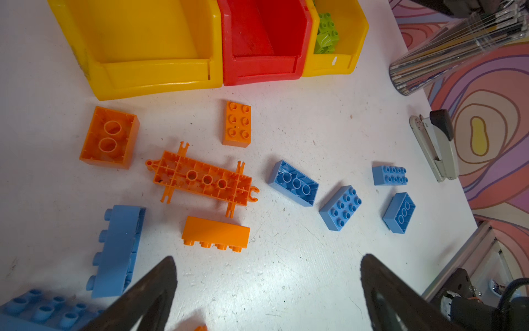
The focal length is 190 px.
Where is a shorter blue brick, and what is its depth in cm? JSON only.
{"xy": [342, 205], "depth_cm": 26.9}
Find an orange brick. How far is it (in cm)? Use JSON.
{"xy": [114, 127], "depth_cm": 17.8}
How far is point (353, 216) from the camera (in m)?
0.30
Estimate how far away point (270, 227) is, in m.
0.24
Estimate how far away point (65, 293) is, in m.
0.15
